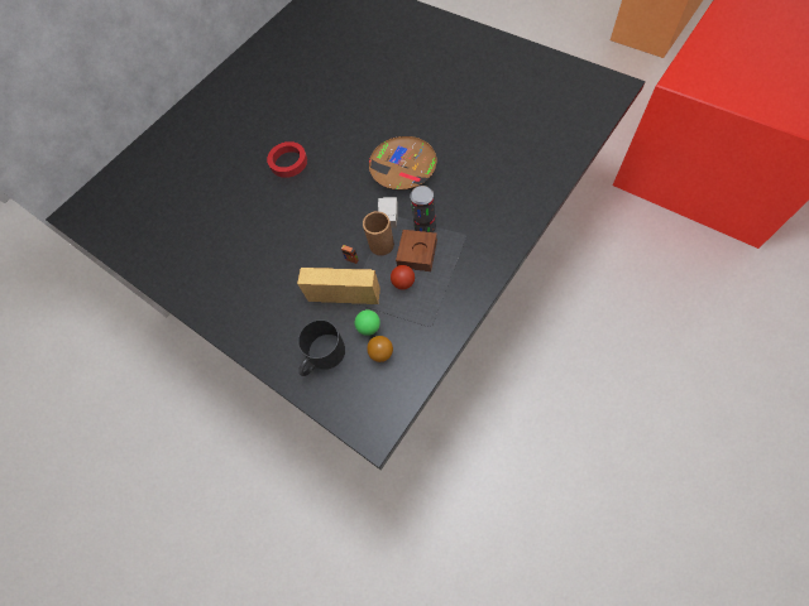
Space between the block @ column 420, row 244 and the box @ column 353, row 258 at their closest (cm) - 9.8 centimetres
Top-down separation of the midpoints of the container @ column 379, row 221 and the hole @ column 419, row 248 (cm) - 10.3 centimetres
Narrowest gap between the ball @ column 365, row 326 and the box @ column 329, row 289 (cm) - 3.0 centimetres
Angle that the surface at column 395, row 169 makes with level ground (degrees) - 0 deg
